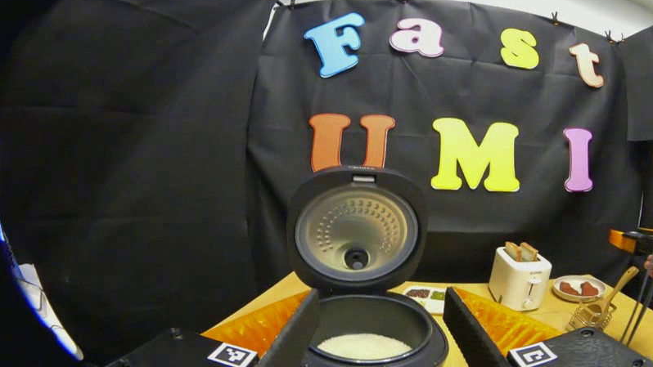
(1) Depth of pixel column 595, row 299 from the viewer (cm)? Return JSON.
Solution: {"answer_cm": 37.2}
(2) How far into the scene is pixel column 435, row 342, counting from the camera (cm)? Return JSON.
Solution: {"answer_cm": 27.3}
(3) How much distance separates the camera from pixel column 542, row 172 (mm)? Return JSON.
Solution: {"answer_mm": 752}
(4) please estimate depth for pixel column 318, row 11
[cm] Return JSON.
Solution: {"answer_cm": 101.6}
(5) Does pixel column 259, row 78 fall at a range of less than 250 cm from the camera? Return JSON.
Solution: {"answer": true}
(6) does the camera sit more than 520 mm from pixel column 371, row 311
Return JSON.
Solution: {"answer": false}
